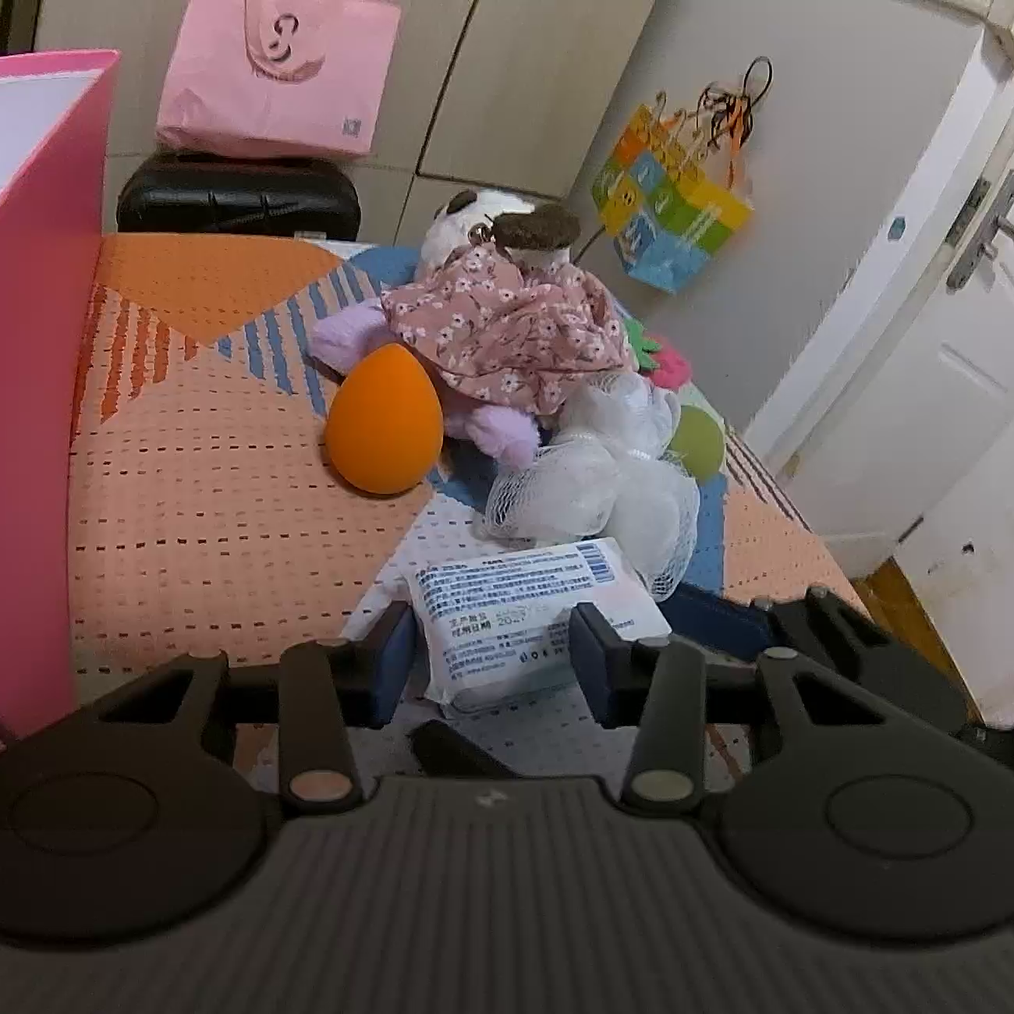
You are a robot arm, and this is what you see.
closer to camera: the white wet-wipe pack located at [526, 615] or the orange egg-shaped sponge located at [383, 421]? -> the white wet-wipe pack
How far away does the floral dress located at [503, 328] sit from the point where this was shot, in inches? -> 7.4in
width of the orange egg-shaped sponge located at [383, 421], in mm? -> 44mm
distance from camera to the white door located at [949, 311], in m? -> 0.650m
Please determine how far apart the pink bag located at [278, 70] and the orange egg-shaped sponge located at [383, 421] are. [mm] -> 736mm
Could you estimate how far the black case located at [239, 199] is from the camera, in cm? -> 65.8cm
